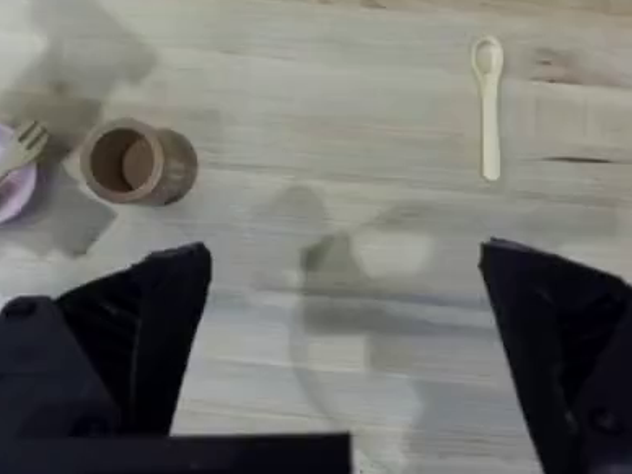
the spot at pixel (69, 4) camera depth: 18.4in
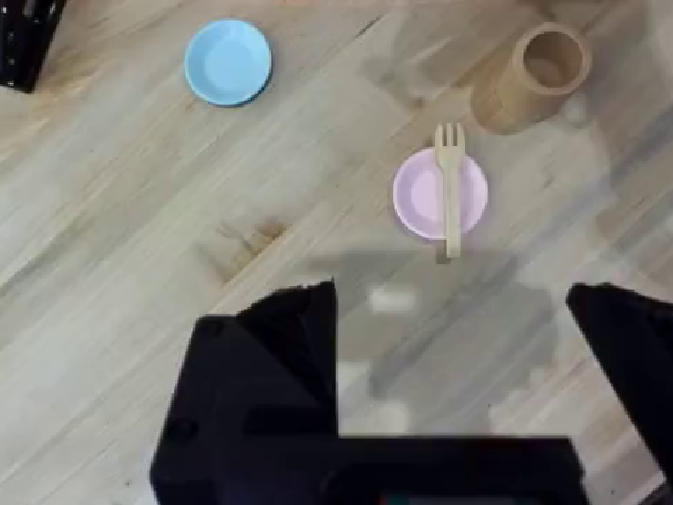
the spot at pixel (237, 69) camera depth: 18.3in
